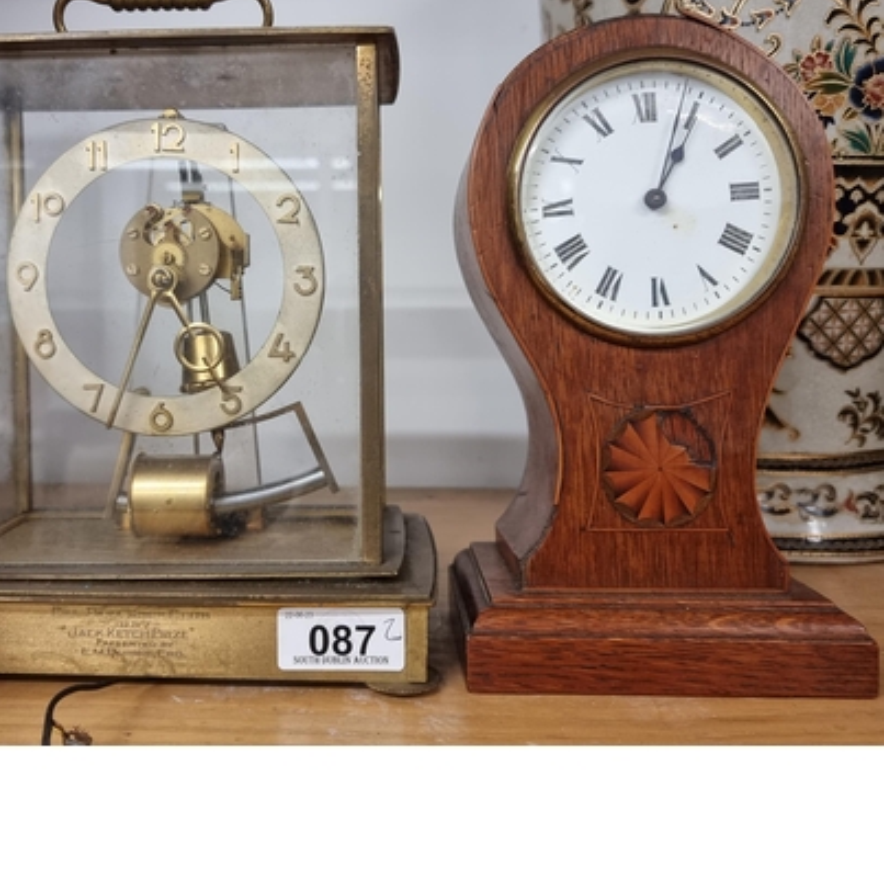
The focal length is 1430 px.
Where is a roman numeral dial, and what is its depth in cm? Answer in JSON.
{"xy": [654, 198], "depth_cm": 46.5}
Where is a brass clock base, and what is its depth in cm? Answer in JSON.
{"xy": [132, 624], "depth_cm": 46.2}
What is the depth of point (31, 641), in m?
0.465
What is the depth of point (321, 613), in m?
0.457
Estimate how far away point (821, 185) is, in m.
0.460
